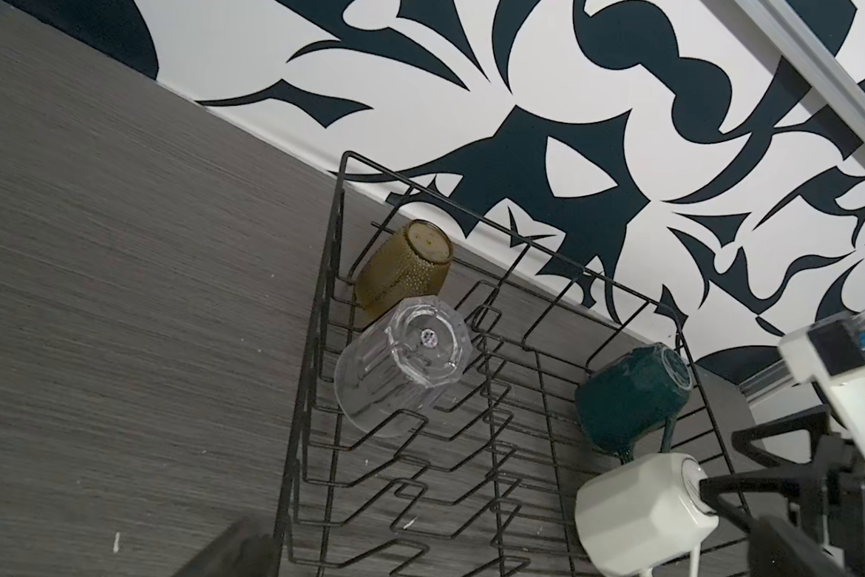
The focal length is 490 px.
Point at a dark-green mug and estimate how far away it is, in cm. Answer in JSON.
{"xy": [631, 400], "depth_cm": 51.9}
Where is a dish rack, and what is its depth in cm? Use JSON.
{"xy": [423, 523], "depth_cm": 40.5}
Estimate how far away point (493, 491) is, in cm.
45.5
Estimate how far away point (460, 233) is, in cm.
68.8
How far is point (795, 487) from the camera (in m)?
0.317
